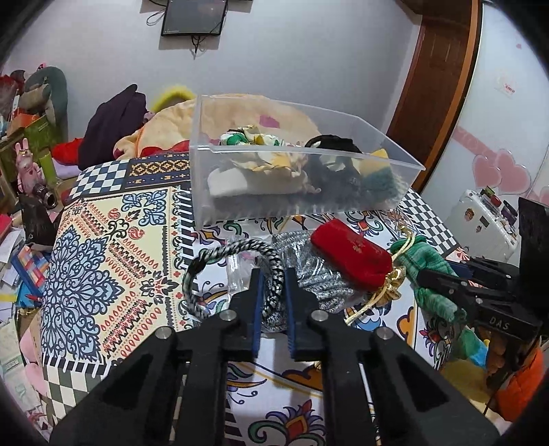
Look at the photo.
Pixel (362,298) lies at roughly 14.2 centimeters from the camera.
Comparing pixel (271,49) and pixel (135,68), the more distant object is pixel (271,49).
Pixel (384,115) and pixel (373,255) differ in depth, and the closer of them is pixel (373,255).
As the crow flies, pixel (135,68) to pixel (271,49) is 98.0 centimeters.
